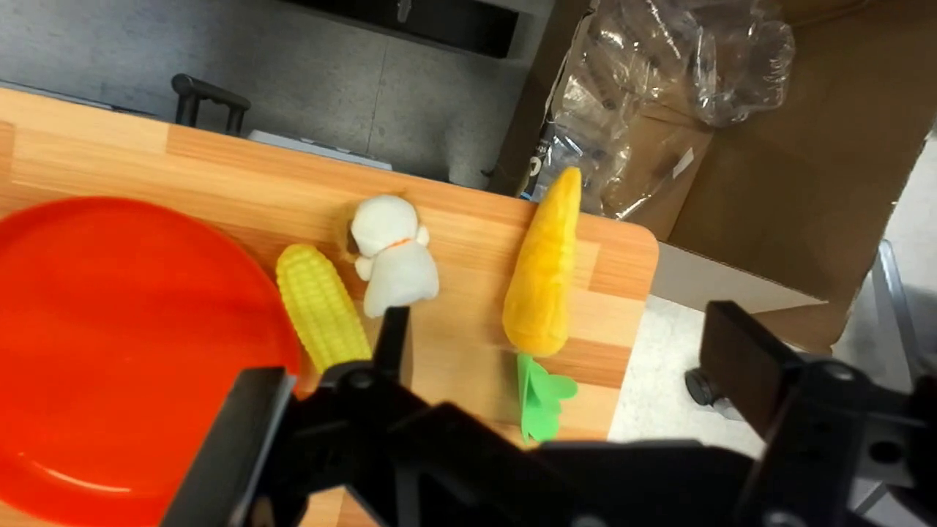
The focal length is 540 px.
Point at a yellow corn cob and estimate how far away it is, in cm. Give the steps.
Pixel: (317, 301)
Edge pixels: (291, 320), (348, 294)
Size in pixels = √((348 - 291)² + (320 - 294)²) = 63 px
Real size ≈ 3.2 cm
Distance = focal length × real size / size in pixels = 540 × 3.2 / 63 = 27.4 cm
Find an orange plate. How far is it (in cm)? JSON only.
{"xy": [141, 308], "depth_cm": 28.8}
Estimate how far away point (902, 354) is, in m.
0.978
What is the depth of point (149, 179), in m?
0.280
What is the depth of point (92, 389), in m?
0.292
